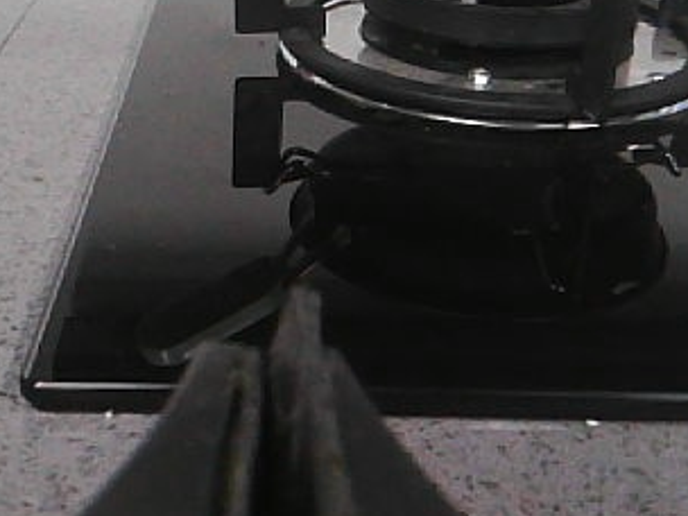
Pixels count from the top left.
With point (198,499) set to zero depth, point (59,229) sits at 0.23 metres.
Of point (227,458) and point (555,333), the more distant from the viewpoint is point (555,333).
Point (474,150) has a depth from the camera of 0.38 metres.
As far as I can tell, point (535,485) is 0.23 metres from the camera.
Seen from the camera, point (143,415) lies at a depth of 0.25 metres.
A straight line from point (474,150) to point (143,415) would be 0.17 metres long.
